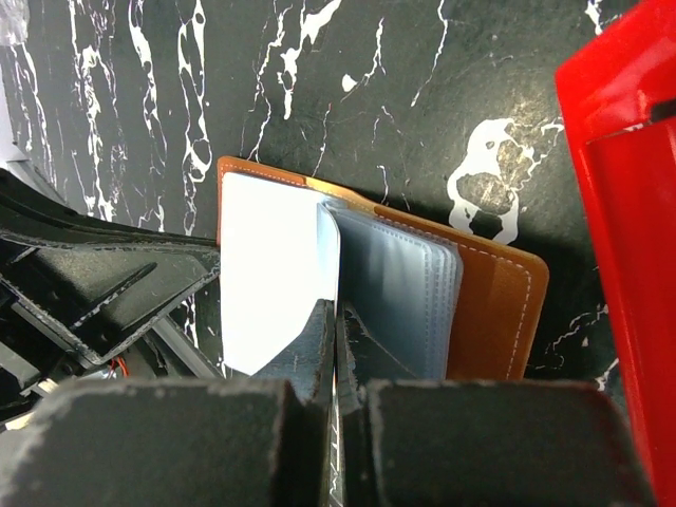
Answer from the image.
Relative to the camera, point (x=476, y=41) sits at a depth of 4 inches.
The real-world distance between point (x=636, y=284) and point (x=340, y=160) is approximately 4 inches.
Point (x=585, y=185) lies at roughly 3 inches from the camera.
